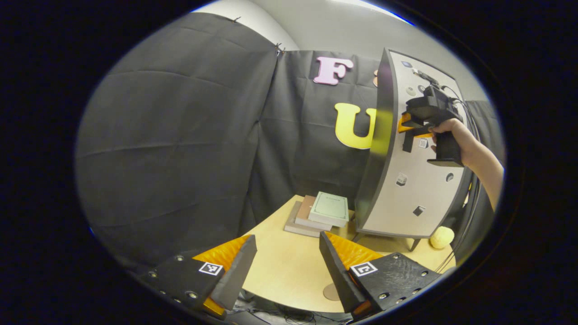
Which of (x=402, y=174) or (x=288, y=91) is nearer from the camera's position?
(x=402, y=174)

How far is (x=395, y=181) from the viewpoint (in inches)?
14.03

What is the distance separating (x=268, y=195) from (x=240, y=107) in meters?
0.730

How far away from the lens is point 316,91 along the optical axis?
882 mm

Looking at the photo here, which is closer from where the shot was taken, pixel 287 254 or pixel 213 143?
pixel 287 254

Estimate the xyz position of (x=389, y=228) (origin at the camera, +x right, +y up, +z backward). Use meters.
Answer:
(0.371, -0.265, -0.389)

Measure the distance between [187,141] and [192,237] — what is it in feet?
2.076

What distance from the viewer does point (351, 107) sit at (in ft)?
2.624

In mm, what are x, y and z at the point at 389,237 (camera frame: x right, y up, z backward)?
(539, -436, -533)

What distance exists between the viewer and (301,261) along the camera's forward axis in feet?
1.283

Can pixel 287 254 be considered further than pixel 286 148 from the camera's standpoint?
No

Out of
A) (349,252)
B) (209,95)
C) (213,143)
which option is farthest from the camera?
(213,143)

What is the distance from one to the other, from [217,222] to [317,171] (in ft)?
2.511

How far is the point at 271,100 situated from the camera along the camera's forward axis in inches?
38.05

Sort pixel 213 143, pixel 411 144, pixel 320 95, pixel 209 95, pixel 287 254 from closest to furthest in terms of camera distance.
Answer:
pixel 411 144, pixel 287 254, pixel 209 95, pixel 213 143, pixel 320 95

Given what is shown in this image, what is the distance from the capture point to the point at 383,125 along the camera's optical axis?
0.435 m

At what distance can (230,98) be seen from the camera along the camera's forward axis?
2.228 ft

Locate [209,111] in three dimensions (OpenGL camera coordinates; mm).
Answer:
(-395, 308, -596)

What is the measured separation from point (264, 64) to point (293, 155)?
827 mm

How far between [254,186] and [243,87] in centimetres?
81.1

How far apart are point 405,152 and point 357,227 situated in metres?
0.336

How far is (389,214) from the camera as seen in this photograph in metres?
0.381

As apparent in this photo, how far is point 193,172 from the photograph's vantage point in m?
0.611
